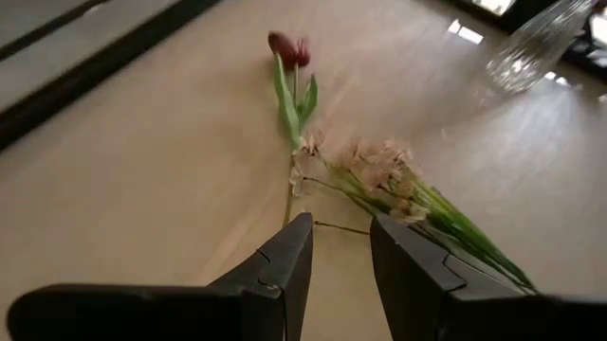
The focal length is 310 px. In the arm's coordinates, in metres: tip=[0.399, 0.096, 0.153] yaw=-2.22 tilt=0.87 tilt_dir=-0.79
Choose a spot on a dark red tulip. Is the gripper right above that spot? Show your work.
Dark red tulip: pixel (294, 53)
Where the gripper would land: (288, 293)
Offset right in the picture ≈ -0.005 m
Offset up in the picture ≈ 0.243 m
Picture right, in the arm's axes = (cos(yaw), sin(yaw)) = (cos(-2.22), sin(-2.22)) = (-0.605, -0.797)
Picture up, in the arm's axes = (-sin(yaw), cos(yaw)) = (0.797, -0.605)
Move = offset right × picture right + offset up × picture up = -0.005 × (-0.605, -0.797) + 0.243 × (0.797, -0.605) = (0.197, -0.143) m
Goal = tip + move = (0.399, 0.096) + (0.197, -0.143) = (0.596, -0.047) m
Distance to move = √(0.197² + (-0.143)²) = 0.243 m
Lined up (within 0.02 m)? 0.243 ≥ 0.02, so no
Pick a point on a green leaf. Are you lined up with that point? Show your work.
Green leaf: pixel (287, 109)
Where the gripper would land: (288, 293)
Offset right in the picture ≈ -0.009 m
Offset up in the picture ≈ 0.170 m
Picture right, in the arm's axes = (cos(yaw), sin(yaw)) = (cos(-2.22), sin(-2.22)) = (-0.605, -0.797)
Picture up, in the arm's axes = (-sin(yaw), cos(yaw)) = (0.797, -0.605)
Move = offset right × picture right + offset up × picture up = -0.009 × (-0.605, -0.797) + 0.170 × (0.797, -0.605) = (0.141, -0.096) m
Goal = tip + move = (0.399, 0.096) + (0.141, -0.096) = (0.540, 0.000) m
Distance to move = √(0.141² + (-0.096)²) = 0.171 m
Lined up (within 0.02 m)? 0.171 ≥ 0.02, so no
